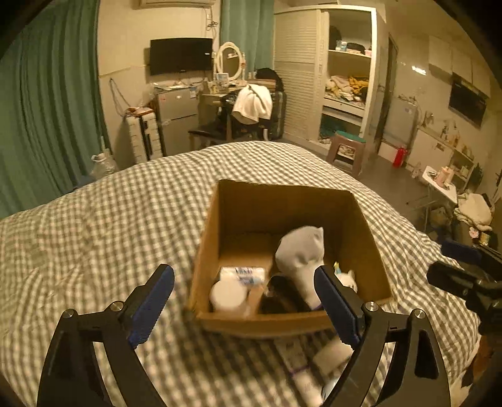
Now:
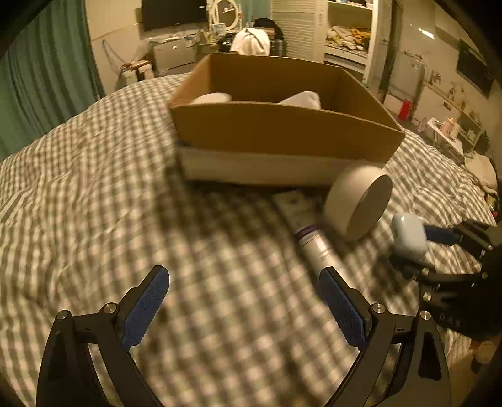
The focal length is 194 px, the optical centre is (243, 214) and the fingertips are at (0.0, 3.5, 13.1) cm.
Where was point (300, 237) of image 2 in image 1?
[293, 374]
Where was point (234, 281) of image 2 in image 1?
out of view
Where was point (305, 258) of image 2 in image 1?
[294, 386]
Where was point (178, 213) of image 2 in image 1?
[199, 359]
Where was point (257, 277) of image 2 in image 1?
[260, 404]
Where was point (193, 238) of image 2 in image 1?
[213, 378]
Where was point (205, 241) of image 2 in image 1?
[222, 380]
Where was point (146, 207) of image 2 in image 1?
[171, 349]
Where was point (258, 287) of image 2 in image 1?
out of view
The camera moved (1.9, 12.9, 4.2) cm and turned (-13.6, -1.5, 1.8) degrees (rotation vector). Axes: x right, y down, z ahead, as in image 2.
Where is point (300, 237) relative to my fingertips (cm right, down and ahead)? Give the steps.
Match in image 1: (293, 374)
Lens distortion: too large to triangulate
Depth ~ 17.1 cm
Right of the camera ~ 5.2 cm
Down from the camera ~ 2.1 cm
From the fingertips = (right, down, depth) - fingertips = (5.2, 2.1, 17.1) - (0.0, 3.5, 13.1) = (5.2, -1.4, 4.0) cm
Would closing now pinch that exact spot? no
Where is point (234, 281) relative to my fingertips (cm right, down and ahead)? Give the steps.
Match in image 1: out of view, so can't triangulate
Depth ~ 14.1 cm
Right of the camera ~ -0.7 cm
Down from the camera ~ 5.1 cm
From the fingertips = (right, down, depth) - fingertips = (-0.7, 5.1, 14.1) - (0.0, 3.5, 13.1) = (-0.7, 1.6, 1.0) cm
Would closing now pinch that exact spot? no
